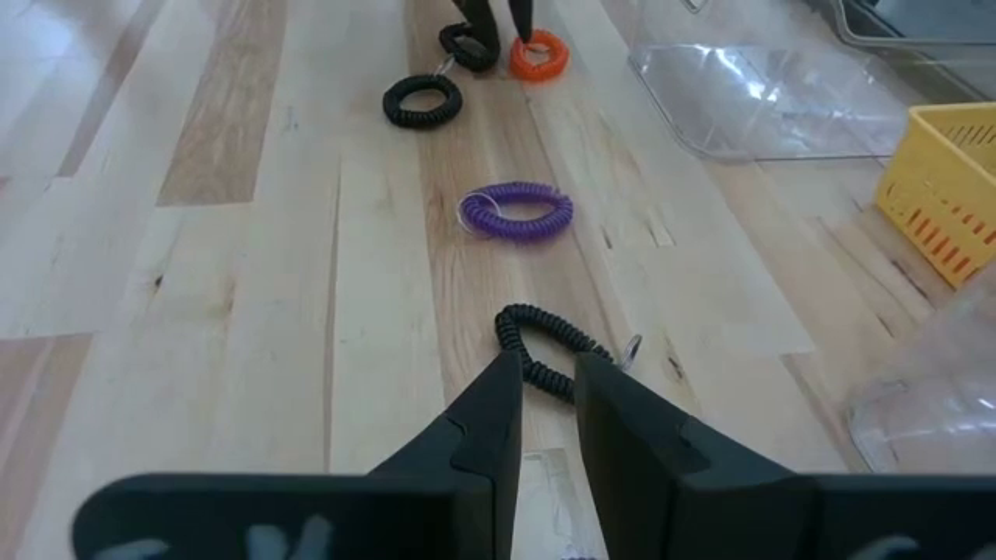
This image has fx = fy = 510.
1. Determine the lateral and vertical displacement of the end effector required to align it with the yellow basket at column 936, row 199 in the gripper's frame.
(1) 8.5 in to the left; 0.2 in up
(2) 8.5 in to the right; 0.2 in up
(2) 8.5 in to the right; 0.2 in up
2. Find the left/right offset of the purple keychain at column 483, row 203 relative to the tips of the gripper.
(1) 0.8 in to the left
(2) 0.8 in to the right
(1) 0.8 in to the left
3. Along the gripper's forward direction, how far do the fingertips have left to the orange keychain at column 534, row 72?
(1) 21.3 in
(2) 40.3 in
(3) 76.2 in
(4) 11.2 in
(4) 11.2 in
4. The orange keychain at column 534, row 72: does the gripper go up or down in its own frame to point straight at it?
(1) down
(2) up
(2) up
